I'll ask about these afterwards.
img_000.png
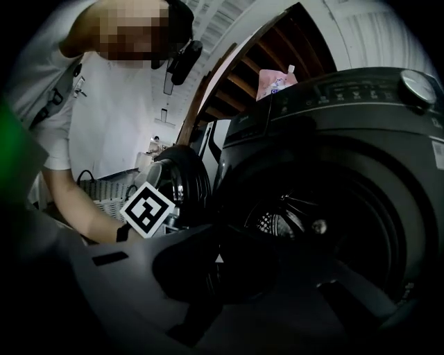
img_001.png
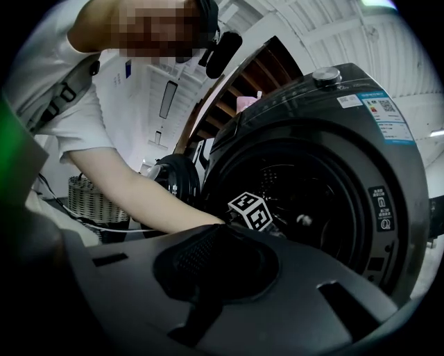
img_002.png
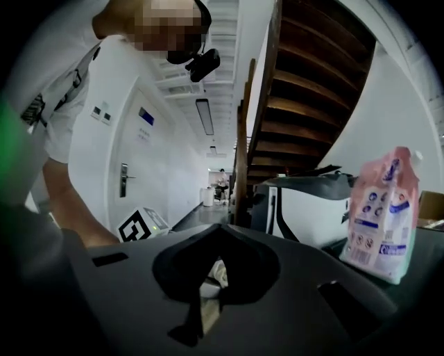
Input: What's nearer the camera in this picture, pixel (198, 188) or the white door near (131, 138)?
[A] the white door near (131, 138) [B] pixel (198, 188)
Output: [A] the white door near (131, 138)
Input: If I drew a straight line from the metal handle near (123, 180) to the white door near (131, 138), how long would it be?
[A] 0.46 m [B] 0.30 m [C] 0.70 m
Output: [A] 0.46 m
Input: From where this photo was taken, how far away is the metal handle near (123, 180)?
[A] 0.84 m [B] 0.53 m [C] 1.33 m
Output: [A] 0.84 m
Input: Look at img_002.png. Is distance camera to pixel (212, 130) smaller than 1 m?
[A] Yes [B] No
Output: [B] No
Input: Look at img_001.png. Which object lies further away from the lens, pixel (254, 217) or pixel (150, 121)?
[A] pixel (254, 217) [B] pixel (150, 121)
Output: [B] pixel (150, 121)
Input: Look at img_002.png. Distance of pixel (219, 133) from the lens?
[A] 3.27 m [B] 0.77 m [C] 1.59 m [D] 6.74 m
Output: [A] 3.27 m
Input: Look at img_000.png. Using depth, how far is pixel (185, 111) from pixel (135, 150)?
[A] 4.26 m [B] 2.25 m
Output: [B] 2.25 m
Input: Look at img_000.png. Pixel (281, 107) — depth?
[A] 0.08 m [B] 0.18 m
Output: [B] 0.18 m
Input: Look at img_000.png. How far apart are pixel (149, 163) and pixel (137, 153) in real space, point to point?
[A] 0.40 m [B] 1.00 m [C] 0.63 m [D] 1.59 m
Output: [C] 0.63 m
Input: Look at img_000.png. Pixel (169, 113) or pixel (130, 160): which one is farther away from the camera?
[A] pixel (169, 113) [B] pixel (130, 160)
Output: [A] pixel (169, 113)
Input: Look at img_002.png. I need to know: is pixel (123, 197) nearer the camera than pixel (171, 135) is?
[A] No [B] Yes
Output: [B] Yes
